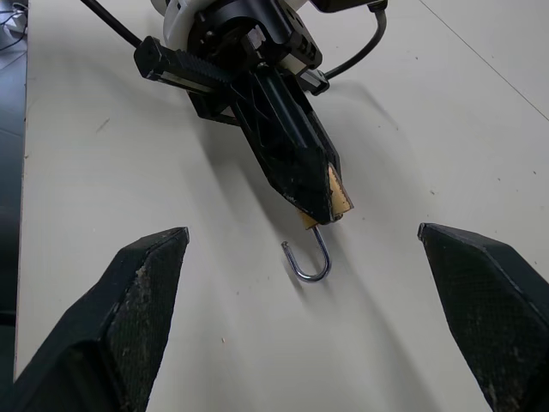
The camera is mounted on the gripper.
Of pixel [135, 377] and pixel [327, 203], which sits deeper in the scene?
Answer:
pixel [327, 203]
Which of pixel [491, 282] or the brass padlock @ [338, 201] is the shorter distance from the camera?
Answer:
pixel [491, 282]
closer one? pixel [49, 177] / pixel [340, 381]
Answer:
pixel [340, 381]
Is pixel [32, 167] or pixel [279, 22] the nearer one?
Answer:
pixel [279, 22]
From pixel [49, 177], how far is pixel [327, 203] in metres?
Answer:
approximately 0.16 m
